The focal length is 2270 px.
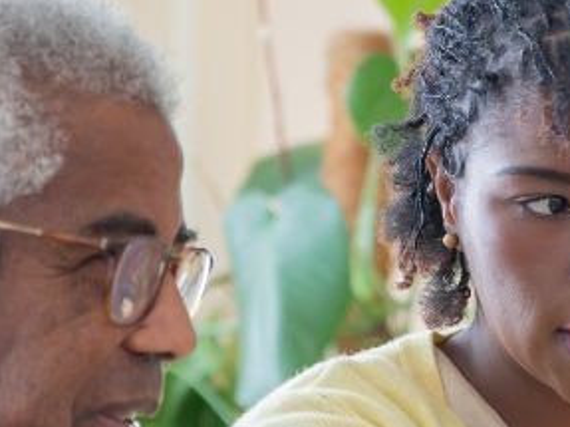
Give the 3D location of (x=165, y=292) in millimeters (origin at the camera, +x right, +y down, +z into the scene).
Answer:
(-71, 48, 1384)

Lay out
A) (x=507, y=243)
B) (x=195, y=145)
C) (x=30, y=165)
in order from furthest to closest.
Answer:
1. (x=195, y=145)
2. (x=507, y=243)
3. (x=30, y=165)

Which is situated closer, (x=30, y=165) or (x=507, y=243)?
(x=30, y=165)

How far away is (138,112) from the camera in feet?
4.49

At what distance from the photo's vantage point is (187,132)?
3644 millimetres

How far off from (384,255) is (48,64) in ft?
6.24

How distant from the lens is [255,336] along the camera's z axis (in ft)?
10.0

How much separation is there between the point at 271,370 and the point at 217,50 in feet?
2.64

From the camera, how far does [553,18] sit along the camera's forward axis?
1694 mm

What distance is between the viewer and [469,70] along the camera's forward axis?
5.68 feet

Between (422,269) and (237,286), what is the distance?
3.90 feet

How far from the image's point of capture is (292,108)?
3.71 metres

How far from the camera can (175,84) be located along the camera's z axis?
143 centimetres

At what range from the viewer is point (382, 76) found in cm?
309

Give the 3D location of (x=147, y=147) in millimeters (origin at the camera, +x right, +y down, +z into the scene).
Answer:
(-80, -39, 1373)

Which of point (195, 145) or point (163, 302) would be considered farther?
point (195, 145)

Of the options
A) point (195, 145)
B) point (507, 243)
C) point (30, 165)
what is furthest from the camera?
point (195, 145)

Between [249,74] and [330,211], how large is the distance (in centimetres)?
74

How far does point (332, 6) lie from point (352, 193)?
52cm

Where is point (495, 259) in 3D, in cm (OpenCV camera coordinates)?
(15, 3, 167)

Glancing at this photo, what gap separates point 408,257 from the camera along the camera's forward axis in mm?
1926

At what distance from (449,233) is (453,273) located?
0.07 meters
